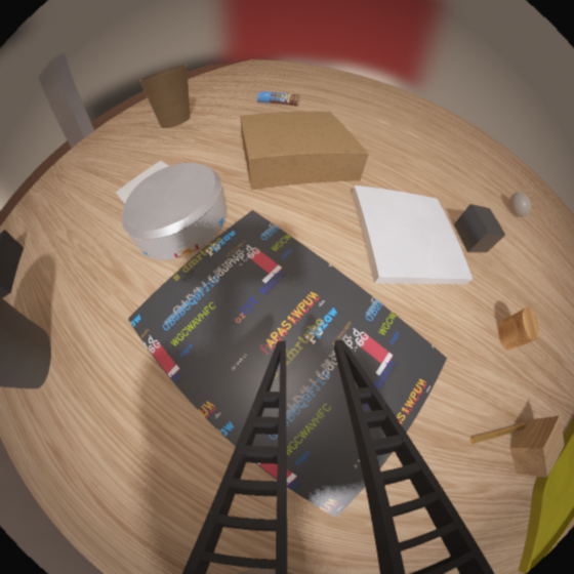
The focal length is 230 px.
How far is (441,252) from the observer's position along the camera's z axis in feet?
0.542

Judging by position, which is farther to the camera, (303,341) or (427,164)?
(427,164)

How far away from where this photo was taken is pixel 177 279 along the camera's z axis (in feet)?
0.465

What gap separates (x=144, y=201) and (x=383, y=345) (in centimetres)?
19.5

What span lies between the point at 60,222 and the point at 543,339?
0.591 meters

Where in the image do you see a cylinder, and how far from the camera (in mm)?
(519, 329), 119 mm

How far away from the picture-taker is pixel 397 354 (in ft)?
0.410

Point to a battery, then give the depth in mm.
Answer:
(279, 98), 291 mm

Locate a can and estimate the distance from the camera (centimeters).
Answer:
(175, 211), 13.9 centimeters

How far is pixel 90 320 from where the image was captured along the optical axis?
0.137 meters

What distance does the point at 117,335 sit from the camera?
134 millimetres

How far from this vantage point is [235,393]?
4.46 inches

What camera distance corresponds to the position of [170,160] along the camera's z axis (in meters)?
0.225

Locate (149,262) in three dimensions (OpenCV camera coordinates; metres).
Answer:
(-0.109, -0.019, 0.161)

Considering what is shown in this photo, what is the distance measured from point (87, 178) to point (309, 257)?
1.112ft

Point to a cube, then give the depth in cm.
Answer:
[479,229], 15.9 cm

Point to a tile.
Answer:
(409, 239)

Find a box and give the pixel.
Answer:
(299, 149)

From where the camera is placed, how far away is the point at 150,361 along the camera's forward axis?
129 millimetres

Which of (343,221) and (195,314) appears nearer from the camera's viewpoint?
(195,314)

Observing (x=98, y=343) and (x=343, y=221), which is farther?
(x=343, y=221)

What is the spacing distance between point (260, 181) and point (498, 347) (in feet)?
0.855

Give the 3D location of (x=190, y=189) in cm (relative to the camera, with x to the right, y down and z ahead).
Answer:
(-7.1, -7.2, 15.0)
